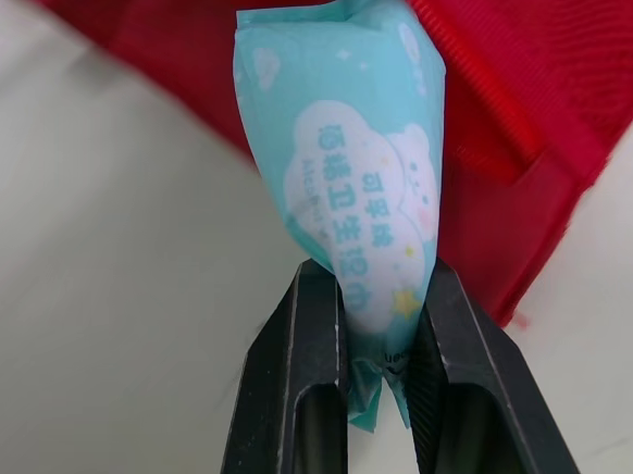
> Check the photo: how much farther is pixel (x=77, y=35) than pixel (x=308, y=115)?
2.5 in
> How far does the camera sit from pixel (x=511, y=303)?
4.3 in
> closer to camera: pixel (x=86, y=34) or pixel (x=253, y=101)?
pixel (x=253, y=101)
> Could you estimate how far pixel (x=342, y=131) is from the camera?
2.6 in
> Could you check if pixel (x=351, y=66) is closer to the camera than 1 in? Reply YES or NO.
NO
> How far from pixel (x=342, y=131) is pixel (x=86, y=34)?
4.2 in
